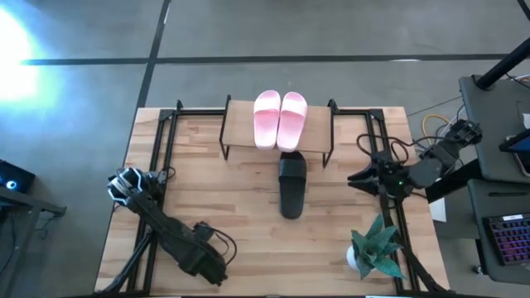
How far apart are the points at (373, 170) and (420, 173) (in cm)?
14.7
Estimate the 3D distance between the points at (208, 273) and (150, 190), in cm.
37.8
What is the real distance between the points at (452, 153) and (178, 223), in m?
0.780
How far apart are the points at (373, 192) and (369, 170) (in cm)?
7.0
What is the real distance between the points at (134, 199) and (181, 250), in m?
0.162
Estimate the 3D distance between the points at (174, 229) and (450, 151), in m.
0.723
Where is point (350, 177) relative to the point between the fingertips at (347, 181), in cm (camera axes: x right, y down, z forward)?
1.1, -1.2, 0.3
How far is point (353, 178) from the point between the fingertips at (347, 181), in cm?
2.0
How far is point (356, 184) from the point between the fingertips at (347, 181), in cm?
3.4
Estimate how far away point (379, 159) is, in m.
0.688
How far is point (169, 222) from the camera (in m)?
0.623
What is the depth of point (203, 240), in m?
0.641
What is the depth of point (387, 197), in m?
0.654
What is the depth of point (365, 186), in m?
0.732
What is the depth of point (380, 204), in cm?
66.8
